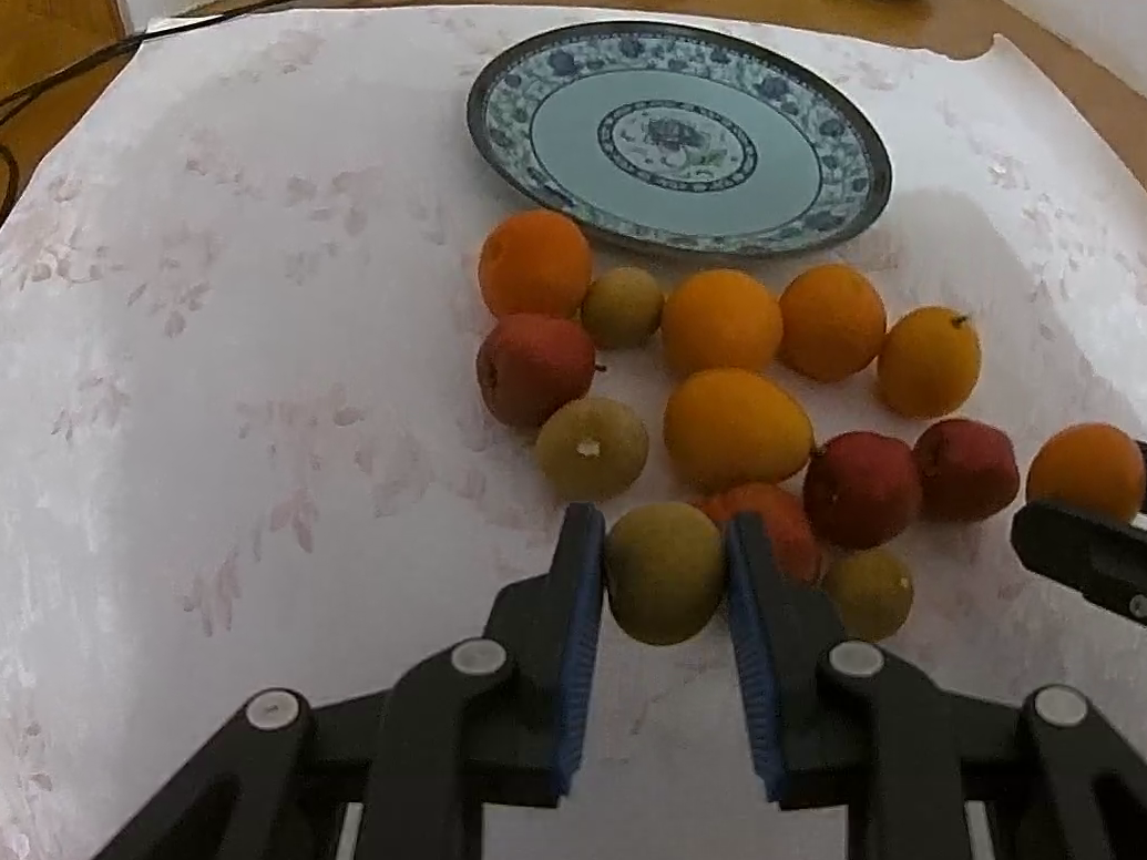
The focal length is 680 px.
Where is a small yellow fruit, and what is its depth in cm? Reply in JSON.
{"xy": [730, 429], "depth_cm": 16.3}
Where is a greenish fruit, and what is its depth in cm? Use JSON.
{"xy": [663, 549], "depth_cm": 10.8}
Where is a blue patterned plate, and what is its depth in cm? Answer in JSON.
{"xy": [675, 139], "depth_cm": 27.7}
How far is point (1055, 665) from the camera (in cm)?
15.9
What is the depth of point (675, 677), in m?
0.15
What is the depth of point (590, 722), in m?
0.14
